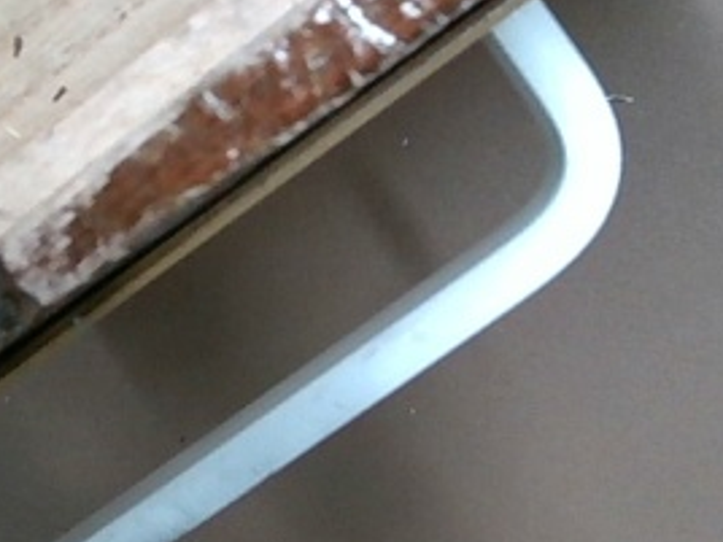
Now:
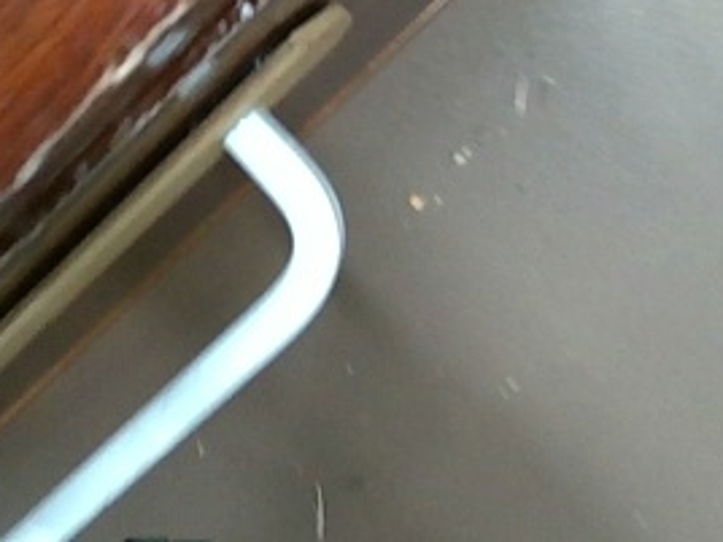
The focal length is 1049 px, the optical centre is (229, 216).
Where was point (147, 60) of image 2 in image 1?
moved
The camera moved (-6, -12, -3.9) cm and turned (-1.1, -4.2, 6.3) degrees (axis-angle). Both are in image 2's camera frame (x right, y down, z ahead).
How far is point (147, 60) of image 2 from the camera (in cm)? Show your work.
Same point in image 1: it moved, so can't triangulate
Depth by eye ~ 11.5 cm
